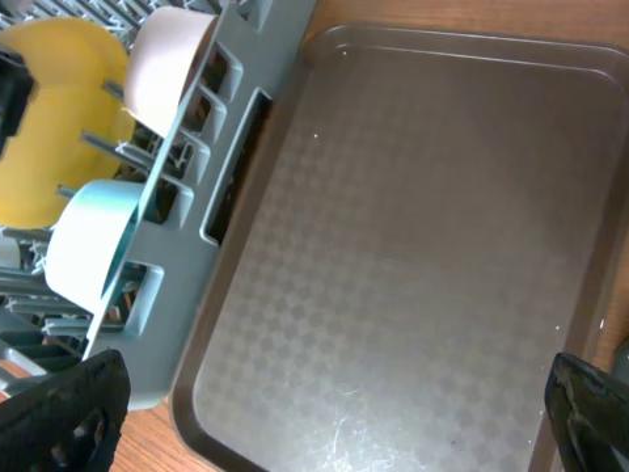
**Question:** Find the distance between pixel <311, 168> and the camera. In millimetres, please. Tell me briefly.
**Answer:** Pixel <311, 168> sits 389 millimeters from the camera.

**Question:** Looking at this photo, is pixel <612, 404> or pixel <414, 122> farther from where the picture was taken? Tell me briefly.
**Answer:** From the camera's viewpoint, the farther of pixel <612, 404> and pixel <414, 122> is pixel <414, 122>.

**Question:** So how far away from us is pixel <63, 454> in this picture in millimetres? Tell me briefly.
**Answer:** In this image, the depth of pixel <63, 454> is roughly 77 millimeters.

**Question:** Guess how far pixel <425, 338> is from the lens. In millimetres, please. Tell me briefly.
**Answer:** Looking through the camera, pixel <425, 338> is about 319 millimeters away.

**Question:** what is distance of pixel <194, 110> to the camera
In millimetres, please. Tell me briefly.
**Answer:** From the viewpoint of this photo, pixel <194, 110> is 345 millimeters away.

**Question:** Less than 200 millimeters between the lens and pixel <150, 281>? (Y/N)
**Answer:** N.

